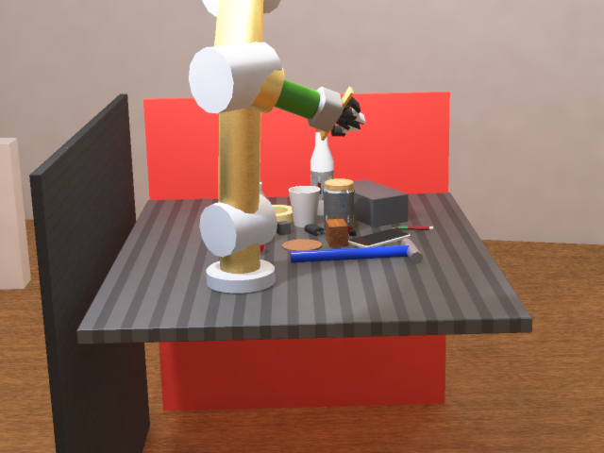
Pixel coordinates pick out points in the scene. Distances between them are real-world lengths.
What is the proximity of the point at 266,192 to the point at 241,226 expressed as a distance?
0.934m

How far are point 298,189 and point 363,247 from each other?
1.196 feet

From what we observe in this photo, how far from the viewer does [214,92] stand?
1.681m

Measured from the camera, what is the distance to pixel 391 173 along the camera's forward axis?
2.944 meters

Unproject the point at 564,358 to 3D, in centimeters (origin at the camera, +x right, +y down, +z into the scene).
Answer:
(88.9, 44.5, 345.7)

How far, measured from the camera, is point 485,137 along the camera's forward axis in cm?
471.2

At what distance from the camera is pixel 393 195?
2.535m

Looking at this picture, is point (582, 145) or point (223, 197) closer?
point (223, 197)

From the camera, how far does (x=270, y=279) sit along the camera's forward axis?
6.856 ft

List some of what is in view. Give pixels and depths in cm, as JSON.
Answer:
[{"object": "block", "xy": [336, 232], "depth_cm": 235.7}, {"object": "box", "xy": [379, 204], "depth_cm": 251.5}]

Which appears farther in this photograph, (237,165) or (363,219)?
(363,219)

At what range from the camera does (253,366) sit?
3098 millimetres

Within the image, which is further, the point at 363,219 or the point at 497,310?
the point at 363,219

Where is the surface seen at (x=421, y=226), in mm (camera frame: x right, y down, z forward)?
(290, 1, 2484)

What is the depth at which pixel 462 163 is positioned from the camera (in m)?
4.769

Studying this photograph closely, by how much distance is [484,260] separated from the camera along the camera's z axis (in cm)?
223.9

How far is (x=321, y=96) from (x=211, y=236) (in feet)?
1.470

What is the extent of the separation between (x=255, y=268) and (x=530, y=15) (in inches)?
112.60
